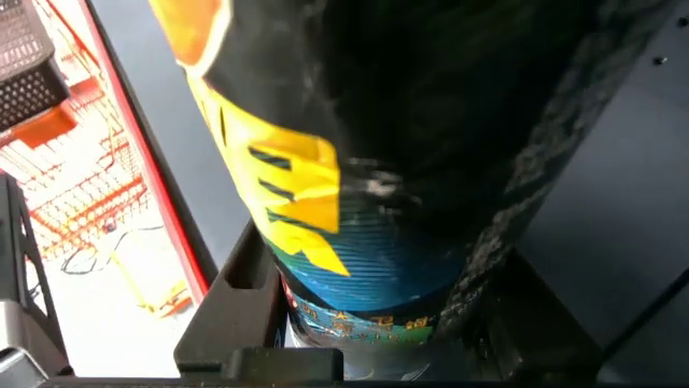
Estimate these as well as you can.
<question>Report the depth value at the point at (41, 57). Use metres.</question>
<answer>About 0.591 m</answer>
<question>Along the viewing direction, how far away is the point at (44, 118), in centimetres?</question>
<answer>About 62.8 cm</answer>
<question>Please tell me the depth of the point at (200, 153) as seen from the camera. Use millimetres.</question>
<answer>About 261 mm</answer>
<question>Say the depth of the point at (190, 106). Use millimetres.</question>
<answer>About 284 mm</answer>
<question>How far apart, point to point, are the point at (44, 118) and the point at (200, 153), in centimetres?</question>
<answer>About 57.7 cm</answer>
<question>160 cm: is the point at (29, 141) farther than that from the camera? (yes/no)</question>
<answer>No</answer>
